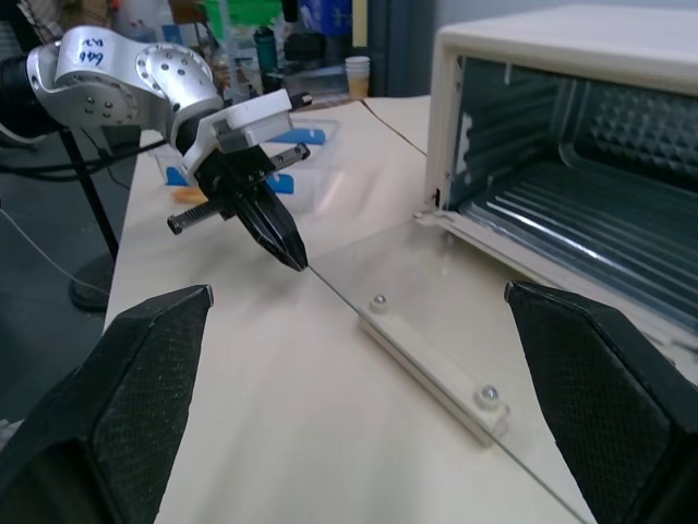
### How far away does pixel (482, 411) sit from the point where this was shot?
24.5cm.

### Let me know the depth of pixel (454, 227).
37.5cm.

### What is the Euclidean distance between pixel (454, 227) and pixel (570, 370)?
30.7cm.

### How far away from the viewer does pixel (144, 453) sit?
6.7cm.

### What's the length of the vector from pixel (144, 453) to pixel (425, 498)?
19.9cm.

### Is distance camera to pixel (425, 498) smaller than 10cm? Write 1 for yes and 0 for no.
0

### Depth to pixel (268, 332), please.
33.3cm.

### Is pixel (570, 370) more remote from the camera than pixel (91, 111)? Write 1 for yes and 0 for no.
0

